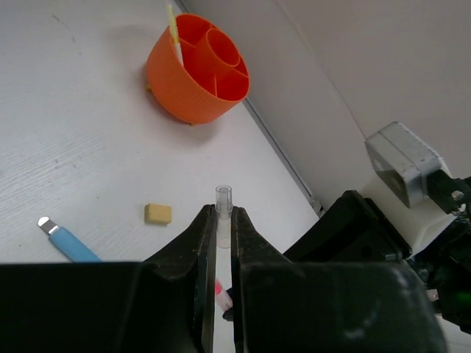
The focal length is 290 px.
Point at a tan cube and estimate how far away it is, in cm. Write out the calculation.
Location: (156, 213)
Edge pixels: (144, 214), (171, 214)
Apparent size = 171 - 144 = 27 px
Physical size ≈ 3.4 cm
Depth = focal length · physical size / apparent size = 290 · 3.4 / 27 = 36.5 cm
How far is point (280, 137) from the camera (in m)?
0.691
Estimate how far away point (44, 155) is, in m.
0.311
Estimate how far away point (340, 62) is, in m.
0.561
